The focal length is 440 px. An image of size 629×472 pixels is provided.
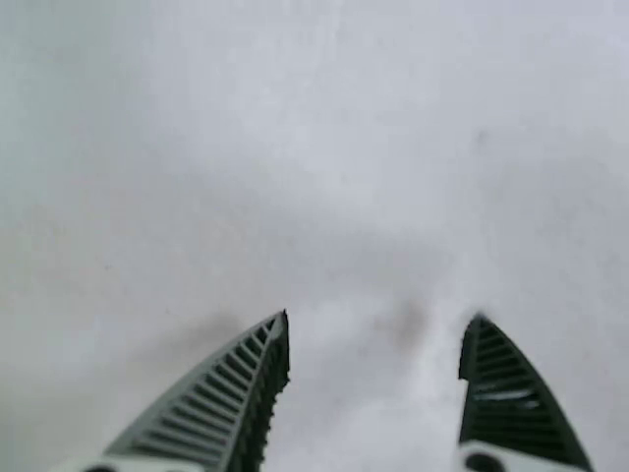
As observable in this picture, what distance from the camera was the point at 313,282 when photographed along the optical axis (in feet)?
0.46

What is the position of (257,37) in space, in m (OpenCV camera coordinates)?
(-0.019, -0.064, 0.142)

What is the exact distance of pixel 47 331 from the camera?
13.5cm

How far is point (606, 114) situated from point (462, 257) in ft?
0.22

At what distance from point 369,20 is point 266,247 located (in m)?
0.08

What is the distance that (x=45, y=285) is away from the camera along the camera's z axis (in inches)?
5.34

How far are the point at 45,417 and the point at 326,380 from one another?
86 millimetres

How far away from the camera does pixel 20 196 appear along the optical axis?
13.6 cm

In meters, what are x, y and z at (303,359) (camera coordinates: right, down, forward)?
(-0.004, 0.038, 0.139)

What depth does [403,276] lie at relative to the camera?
0.14 meters

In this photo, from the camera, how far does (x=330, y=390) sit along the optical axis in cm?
13.9

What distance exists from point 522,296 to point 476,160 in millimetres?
46

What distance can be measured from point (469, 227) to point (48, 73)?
141mm

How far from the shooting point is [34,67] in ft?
0.45

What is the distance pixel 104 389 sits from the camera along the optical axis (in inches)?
5.32

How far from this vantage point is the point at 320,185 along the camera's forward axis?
0.14 meters

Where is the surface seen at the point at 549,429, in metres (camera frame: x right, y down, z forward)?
(0.042, 0.034, 0.079)

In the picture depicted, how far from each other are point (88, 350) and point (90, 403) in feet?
0.05
